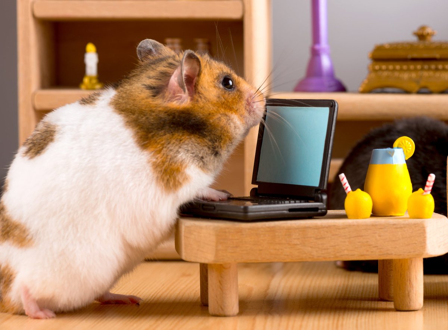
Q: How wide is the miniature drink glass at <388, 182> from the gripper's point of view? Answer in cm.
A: 1.8 cm
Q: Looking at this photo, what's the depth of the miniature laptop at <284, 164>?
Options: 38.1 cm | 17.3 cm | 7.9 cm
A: 38.1 cm
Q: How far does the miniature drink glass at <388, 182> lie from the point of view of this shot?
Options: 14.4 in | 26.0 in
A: 14.4 in
